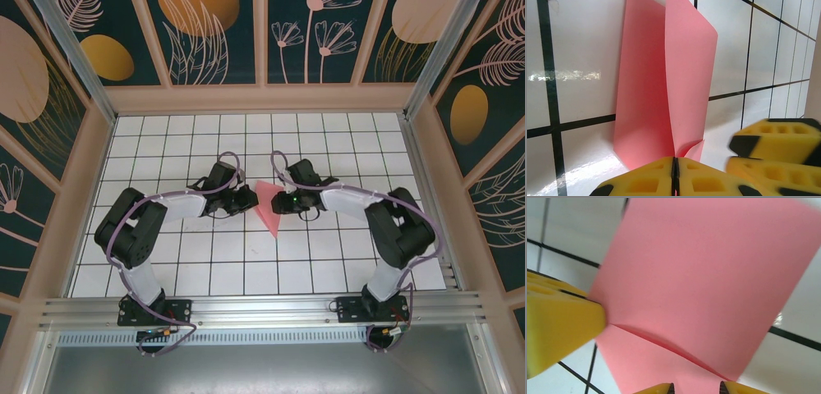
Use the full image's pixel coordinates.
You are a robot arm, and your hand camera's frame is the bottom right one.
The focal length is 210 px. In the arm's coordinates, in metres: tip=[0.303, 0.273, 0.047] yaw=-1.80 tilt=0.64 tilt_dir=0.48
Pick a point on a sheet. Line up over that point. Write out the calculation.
Sheet: pixel (703, 273)
Going straight down, the gripper lands at: (721, 375)
Offset right in the image ≈ -0.009 m
Offset up in the image ≈ 0.061 m
Image right, in the arm's axes = (cos(yaw), sin(yaw)) = (cos(-1.80), sin(-1.80)) = (-0.227, -0.974)
Image up, in the arm's axes = (-sin(yaw), cos(yaw)) = (0.974, -0.227)
Move = offset right × image right + offset up × image up = -0.009 × (-0.227, -0.974) + 0.061 × (0.974, -0.227) = (0.061, -0.005) m
Goal = tip + move = (0.303, 0.273) + (0.061, -0.005) = (0.364, 0.268) m
Distance to move = √(0.061² + (-0.005)²) = 0.061 m
Lined up before moving (within 0.02 m)? 0.061 ≥ 0.02, so no
